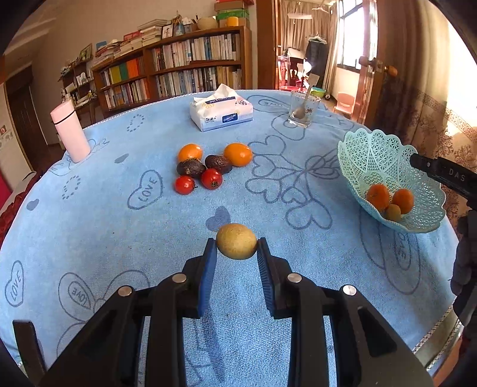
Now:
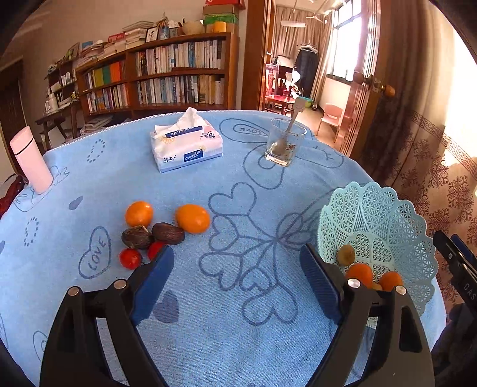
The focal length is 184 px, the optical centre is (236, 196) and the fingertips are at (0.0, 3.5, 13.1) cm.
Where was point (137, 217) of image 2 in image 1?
[190, 154]
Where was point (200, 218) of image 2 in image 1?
[244, 152]
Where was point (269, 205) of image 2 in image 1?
[296, 150]
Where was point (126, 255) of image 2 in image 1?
[182, 179]
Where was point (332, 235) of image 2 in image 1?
[350, 167]
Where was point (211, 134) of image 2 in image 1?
[243, 102]
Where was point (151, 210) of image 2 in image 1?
[201, 150]
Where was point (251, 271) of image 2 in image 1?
[289, 189]
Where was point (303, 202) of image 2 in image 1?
[323, 150]
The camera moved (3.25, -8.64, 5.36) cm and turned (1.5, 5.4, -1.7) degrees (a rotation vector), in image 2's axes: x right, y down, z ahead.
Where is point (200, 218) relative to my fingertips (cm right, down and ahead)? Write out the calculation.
Match in image 1: (244, 152)
Lens distortion: small
With the camera's turn undone = (244, 152) rotated by (-1.5, -5.4, 1.7) degrees = (228, 157)
Disparity in y = 157 - 218 = -61 px
Pixels from centre = 157 - 196 = -39 px
Depth = (focal length * move down - pixels from centre * move ahead) / disparity = (184 * (-8.64) - (-39) * 5.36) / (-61) = (-1589.76 - (-209.04)) / (-61) = -1380.72 / (-61) = 22.6 cm
Right of the camera ≈ -4.6 cm
Down from the camera ≈ 2.8 cm
Offset = (right, down, depth) - fingertips = (-4.6, 2.8, 22.6) - (0.0, 3.5, 13.1) = (-4.6, -0.7, 9.5) cm
Would closing now pinch that exact spot? no
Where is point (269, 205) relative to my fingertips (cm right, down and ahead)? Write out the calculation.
Match in image 1: (296, 150)
Lens distortion: too large to triangulate
Estimated depth ≈ 27.0 cm
Right of the camera = (x - centre x) * depth / focal length = (269 - 236) * 27.0 / 184 = 4.8 cm
Down from the camera = (y - centre y) * depth / focal length = (205 - 196) * 27.0 / 184 = 1.3 cm
Offset = (right, down, depth) - fingertips = (4.8, 1.3, 27.0) - (0.0, 3.5, 13.1) = (4.8, -2.2, 13.9) cm
Would closing now pinch that exact spot? no
